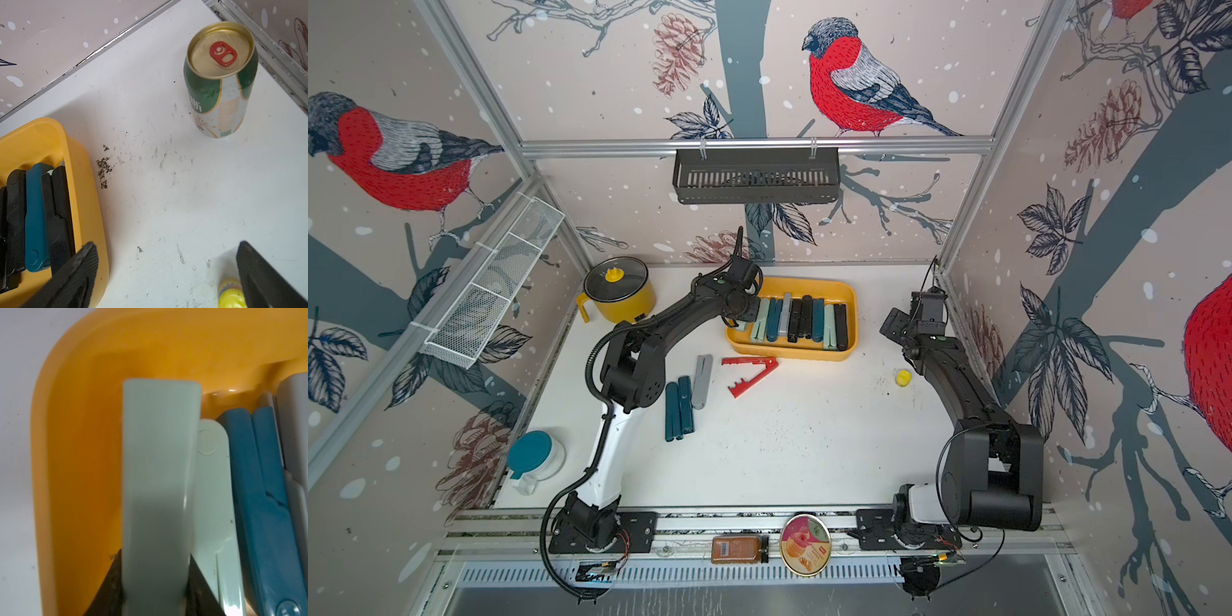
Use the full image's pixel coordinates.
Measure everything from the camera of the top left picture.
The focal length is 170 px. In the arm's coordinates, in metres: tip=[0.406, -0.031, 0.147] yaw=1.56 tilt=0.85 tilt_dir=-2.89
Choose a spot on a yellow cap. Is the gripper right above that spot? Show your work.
Yellow cap: pixel (231, 295)
Where the gripper would land: (198, 233)
Gap right in the picture ≈ 0.034 m
Gap up in the picture ≈ -0.047 m
Picture right, in the arm's axes = (cos(yaw), sin(yaw)) = (cos(1.56), sin(1.56)) = (0.011, 1.000)
Picture up, in the arm's axes = (-sin(yaw), cos(yaw)) = (-1.000, 0.011)
Move = gap right × picture right + gap up × picture up = 0.034 × (0.011, 1.000) + (-0.047) × (-1.000, 0.011) = (0.047, 0.033) m
New position = tip + move = (0.406, -0.031) + (0.047, 0.033) = (0.453, 0.002) m
Length of the move = √(0.047² + 0.033²) = 0.057 m
Lined up (within 0.02 m)? 0.057 ≥ 0.02, so no
